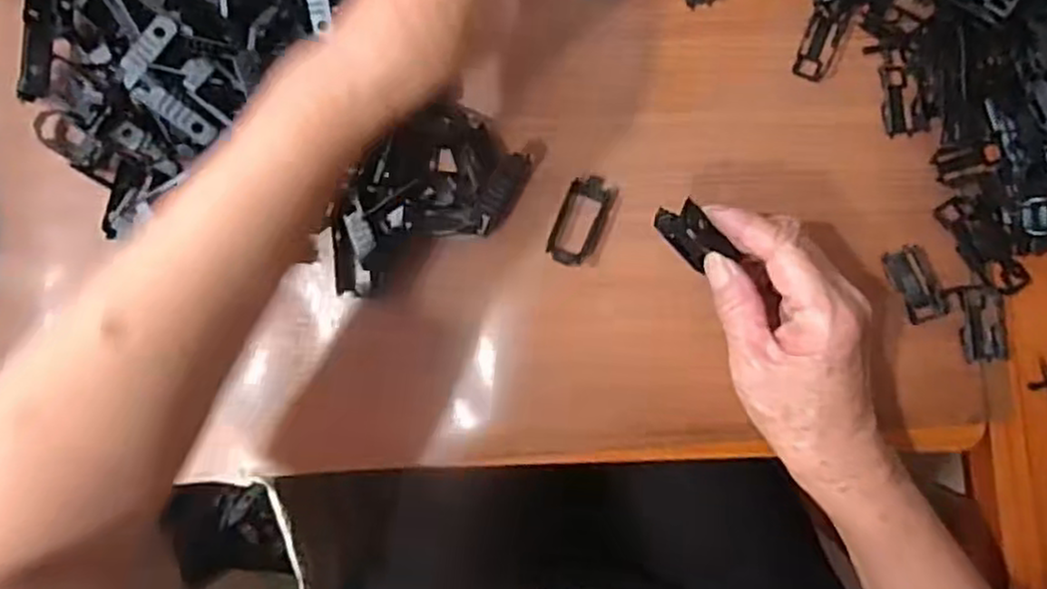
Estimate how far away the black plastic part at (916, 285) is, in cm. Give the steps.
Edges: (897, 249), (933, 319)
Physical size ≈ 4.2 cm
Apparent size = √((933 − 897)² + (319 − 249)²) = 79 px
Focal length ≈ 720 px
Distance = focal length × physical size / apparent size = 720 × 4.2 / 79 = 38.3 cm
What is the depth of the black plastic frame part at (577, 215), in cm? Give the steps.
Edges: (600, 176), (563, 265)
Physical size ≈ 5.3 cm
Apparent size = √((600 − 563)² + (265 − 176)²) = 96 px
Distance = focal length × physical size / apparent size = 720 × 5.3 / 96 = 39.8 cm
